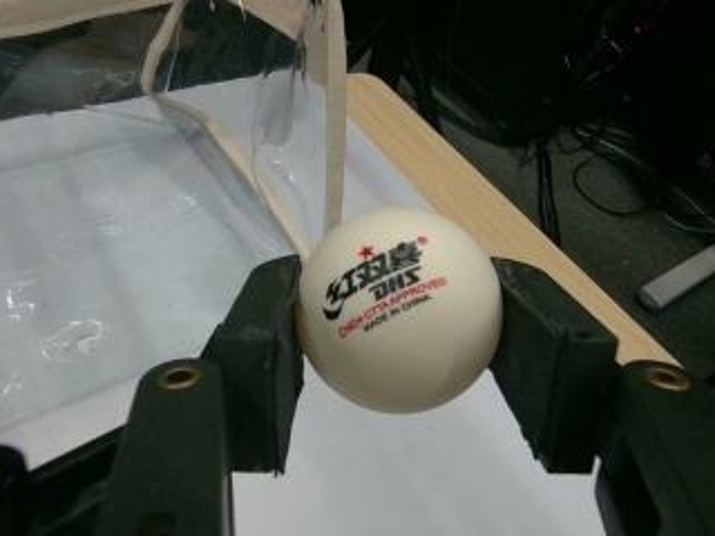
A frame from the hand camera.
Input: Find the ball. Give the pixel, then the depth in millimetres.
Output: (396, 309), 84 millimetres
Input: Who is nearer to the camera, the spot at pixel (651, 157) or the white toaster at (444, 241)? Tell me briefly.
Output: No white toaster in view, so I can't say.
